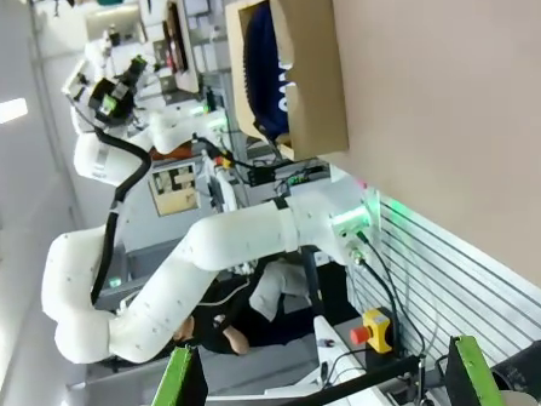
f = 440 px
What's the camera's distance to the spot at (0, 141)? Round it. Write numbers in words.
Three hundred thirty-six centimetres
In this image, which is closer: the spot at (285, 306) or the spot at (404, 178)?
The spot at (404, 178)
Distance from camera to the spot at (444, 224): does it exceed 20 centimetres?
Yes
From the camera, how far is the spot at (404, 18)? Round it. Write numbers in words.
Forty-one centimetres
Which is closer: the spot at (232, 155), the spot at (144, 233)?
The spot at (232, 155)
